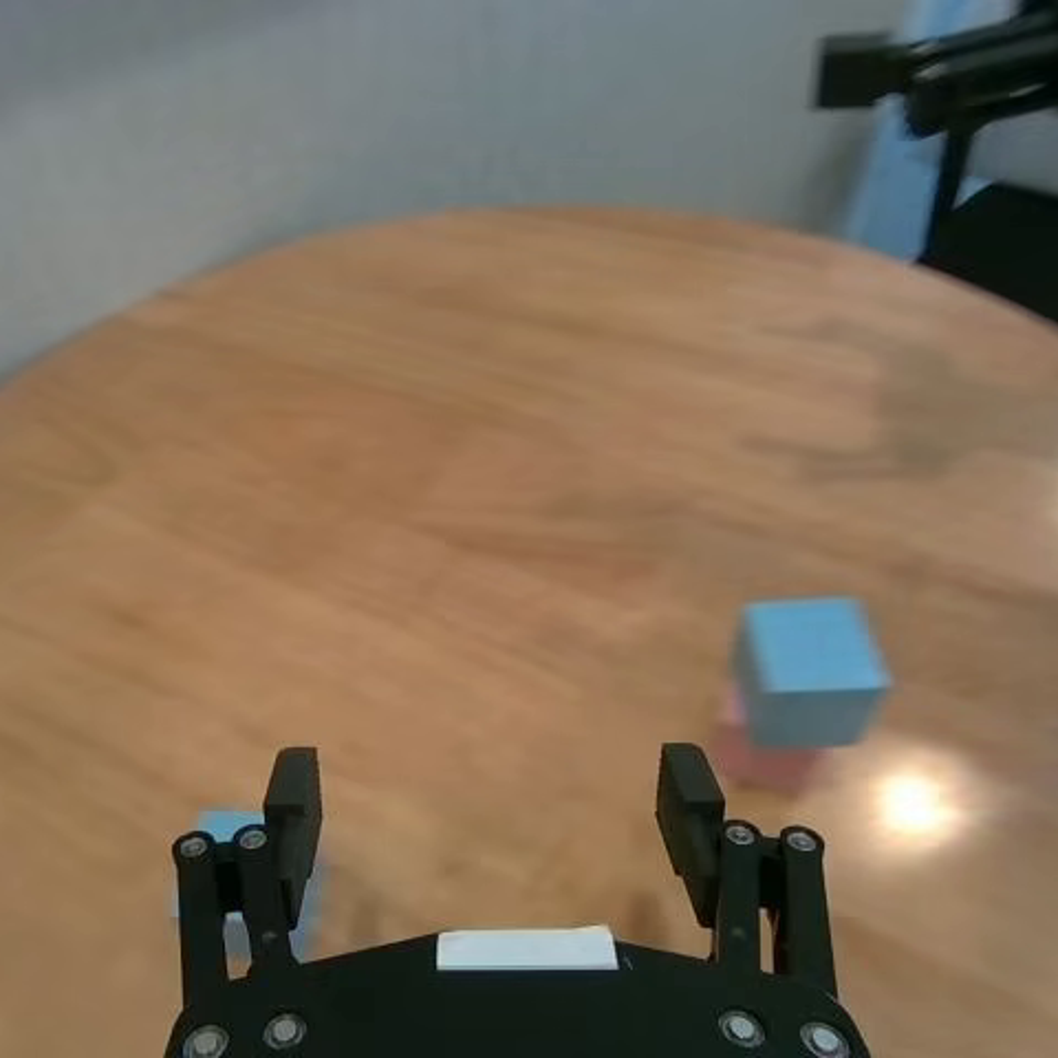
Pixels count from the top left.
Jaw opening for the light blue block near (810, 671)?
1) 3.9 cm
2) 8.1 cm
1

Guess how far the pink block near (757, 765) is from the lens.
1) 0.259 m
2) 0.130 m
1

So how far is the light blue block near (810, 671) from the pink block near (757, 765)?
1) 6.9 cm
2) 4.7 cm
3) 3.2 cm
2

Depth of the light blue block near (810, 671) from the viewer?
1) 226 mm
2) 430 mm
1

